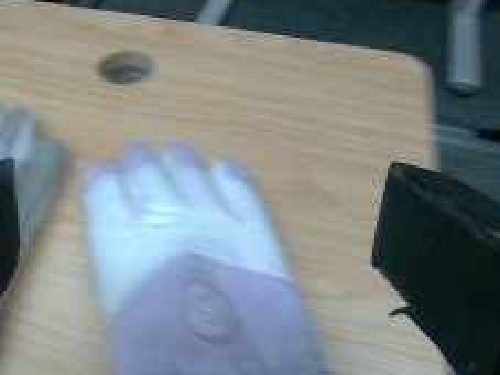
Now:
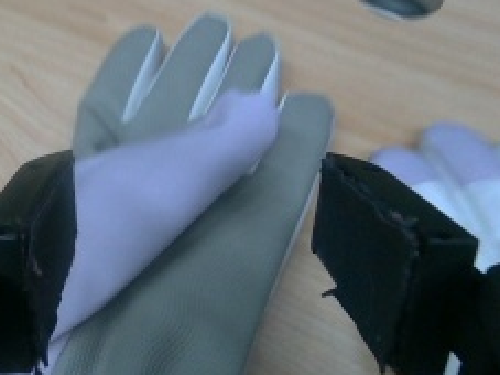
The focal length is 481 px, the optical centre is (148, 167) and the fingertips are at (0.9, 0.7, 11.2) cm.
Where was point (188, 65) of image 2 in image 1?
out of view
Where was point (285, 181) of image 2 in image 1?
[24, 192]
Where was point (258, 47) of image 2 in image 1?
[16, 114]
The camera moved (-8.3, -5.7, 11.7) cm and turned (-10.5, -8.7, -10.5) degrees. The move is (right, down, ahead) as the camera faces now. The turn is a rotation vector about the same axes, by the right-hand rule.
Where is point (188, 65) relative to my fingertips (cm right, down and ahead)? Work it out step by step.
In image 1: out of view, so can't triangulate
Depth by eye ≈ 22.9 cm
Right of the camera = (x − centre x) × depth ÷ focal length = (188 − 148) × 22.9 ÷ 481 = 1.9 cm
Down from the camera = (y − centre y) × depth ÷ focal length = (65 − 167) × 22.9 ÷ 481 = -4.9 cm
From the fingertips = (right, down, depth) − fingertips = (1.9, -4.9, 22.9) − (0.9, 0.7, 11.2) = (1.0, -5.6, 11.7) cm
Between the fingers? no
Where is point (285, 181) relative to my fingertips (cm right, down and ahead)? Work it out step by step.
In image 1: (24, 192)
Lens distortion: small
With the camera's turn undone = (24, 192) rotated by (10.5, 8.7, 10.5) degrees = (104, 88)
Shift in x = 104 − 285 = -181 px
Pixels from centre = 104 − 148 = -44 px
Depth = (focal length × move right − pixels from centre × move ahead) ÷ shift = (481 × (-8.3) − (-44) × 11.7) ÷ (-181) = (-3992.3 − (-514.8)) ÷ (-181) = -3477.5 ÷ (-181) = 19.2 cm
Right of the camera = (x − centre x) × depth ÷ focal length = (285 − 148) × 19.2 ÷ 481 = 5.5 cm
Down from the camera = (y − centre y) × depth ÷ focal length = (181 − 167) × 19.2 ÷ 481 = 0.6 cm
From the fingertips = (right, down, depth) − fingertips = (5.5, 0.6, 19.2) − (0.9, 0.7, 11.2) = (4.6, -0.1, 8.0) cm
Between the fingers? no
